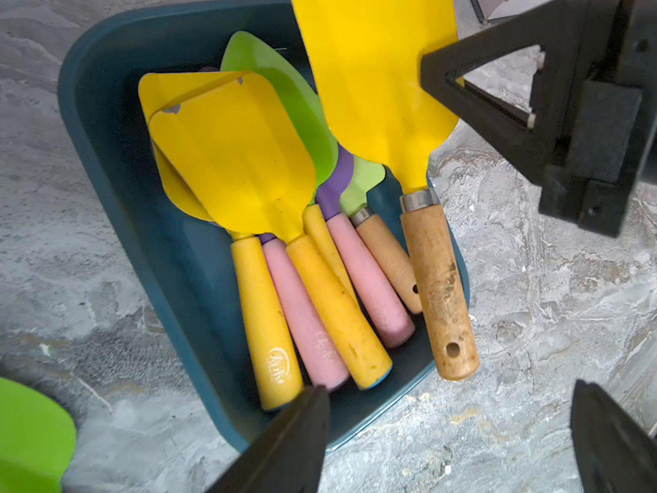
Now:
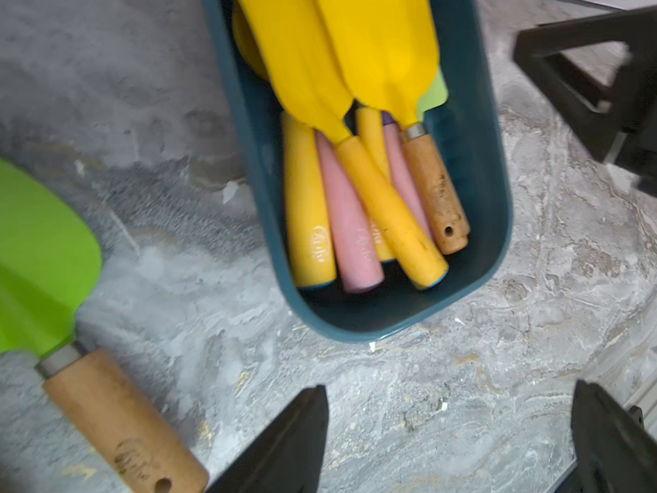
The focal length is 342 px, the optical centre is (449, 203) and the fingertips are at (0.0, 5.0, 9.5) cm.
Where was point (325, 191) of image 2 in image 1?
[280, 302]
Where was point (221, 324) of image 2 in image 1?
[200, 451]
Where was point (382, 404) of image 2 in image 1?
[378, 485]
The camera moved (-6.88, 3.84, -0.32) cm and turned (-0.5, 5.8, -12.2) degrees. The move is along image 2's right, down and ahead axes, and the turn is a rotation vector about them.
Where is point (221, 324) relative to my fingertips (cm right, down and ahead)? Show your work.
In image 1: (200, 451)
Lens distortion: small
Corrected for the turn = (200, 451) rotated by (0.5, -5.8, 12.2) degrees = (92, 402)
Parallax in x = 92 - 221 = -129 px
Pixels from centre = 92 - 449 = -357 px
Depth = (focal length · move right - pixels from centre · move ahead) / parallax = (342 · (-6.88) - (-357) · (-0.32)) / (-129) = (-2352.96 - 114.24) / (-129) = -2467.2 / (-129) = 19.1 cm
Right of the camera ≈ -12.7 cm
Down from the camera ≈ 6.3 cm
Offset = (right, down, depth) - fingertips = (-12.7, 6.3, 19.1) - (0.0, 5.0, 9.5) = (-12.7, 1.3, 9.6) cm
Between the fingers? no
